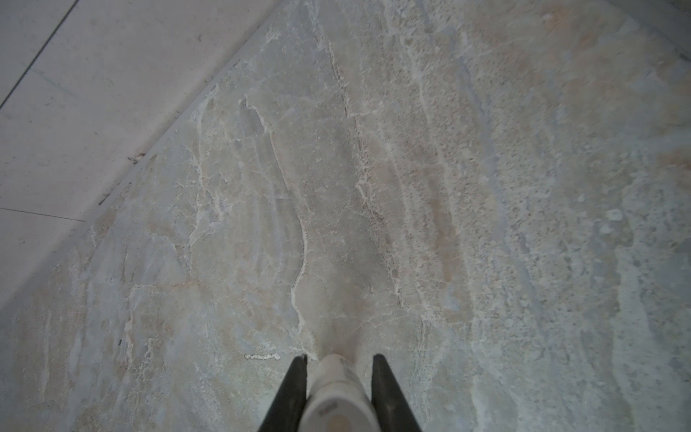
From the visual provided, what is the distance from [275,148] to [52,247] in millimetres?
283

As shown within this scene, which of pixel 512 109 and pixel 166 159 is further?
pixel 166 159

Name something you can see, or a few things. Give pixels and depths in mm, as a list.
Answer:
- white glue stick (338, 392): 72 mm

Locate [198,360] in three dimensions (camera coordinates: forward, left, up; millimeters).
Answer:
(184, 102, -91)

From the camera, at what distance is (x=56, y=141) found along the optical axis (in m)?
0.20

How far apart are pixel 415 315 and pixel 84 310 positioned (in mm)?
295

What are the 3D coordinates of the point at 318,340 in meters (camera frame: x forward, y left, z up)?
(0.158, 0.010, -0.066)

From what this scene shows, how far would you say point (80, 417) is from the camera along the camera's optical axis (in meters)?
0.21

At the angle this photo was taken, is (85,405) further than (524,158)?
Yes

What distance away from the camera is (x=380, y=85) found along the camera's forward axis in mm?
163

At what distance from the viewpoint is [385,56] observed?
164 millimetres

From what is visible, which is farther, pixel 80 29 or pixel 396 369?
pixel 80 29

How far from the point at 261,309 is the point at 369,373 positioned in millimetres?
82

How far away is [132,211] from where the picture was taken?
0.22m

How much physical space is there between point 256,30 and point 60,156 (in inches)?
7.74

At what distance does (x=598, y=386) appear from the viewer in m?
0.12

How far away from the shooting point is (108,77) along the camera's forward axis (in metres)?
0.19

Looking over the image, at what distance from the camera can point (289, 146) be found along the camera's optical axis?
0.587 feet
